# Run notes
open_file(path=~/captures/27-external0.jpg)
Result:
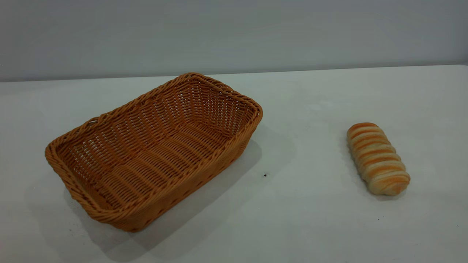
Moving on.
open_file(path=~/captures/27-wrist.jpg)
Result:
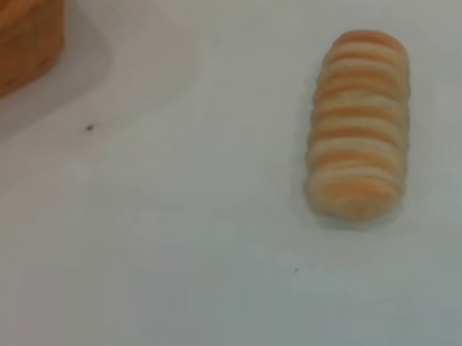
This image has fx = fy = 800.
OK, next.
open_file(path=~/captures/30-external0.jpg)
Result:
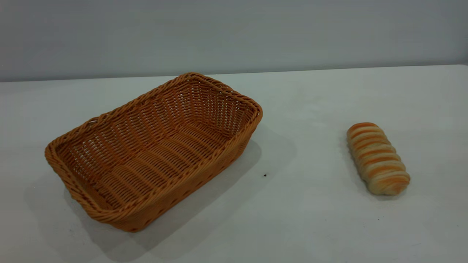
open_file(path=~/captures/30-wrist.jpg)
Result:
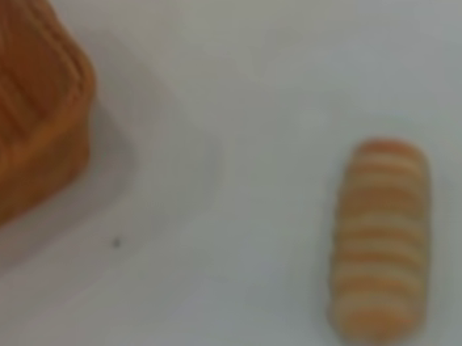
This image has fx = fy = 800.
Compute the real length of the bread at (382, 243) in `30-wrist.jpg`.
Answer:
approx. 6 inches
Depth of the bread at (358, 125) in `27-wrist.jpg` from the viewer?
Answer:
approx. 20 inches
